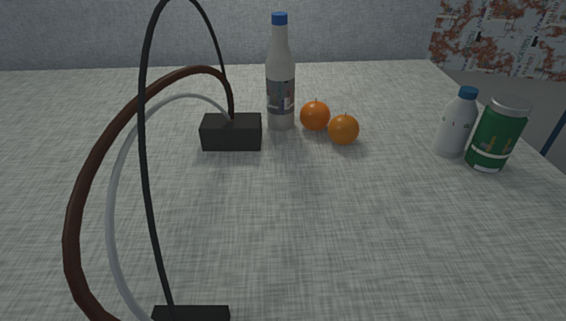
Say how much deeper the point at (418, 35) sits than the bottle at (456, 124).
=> ~45.4 centimeters
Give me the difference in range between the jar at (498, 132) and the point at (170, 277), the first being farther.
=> ~10.8 centimeters
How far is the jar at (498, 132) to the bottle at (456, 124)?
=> ~6.4 centimeters
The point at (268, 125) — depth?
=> ~69.4 centimeters
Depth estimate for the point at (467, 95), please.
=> ~53.7 centimeters
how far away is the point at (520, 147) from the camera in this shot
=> ~63.1 centimeters
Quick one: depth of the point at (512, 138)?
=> ~51.5 centimeters
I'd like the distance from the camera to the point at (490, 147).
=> ~53.5 centimeters
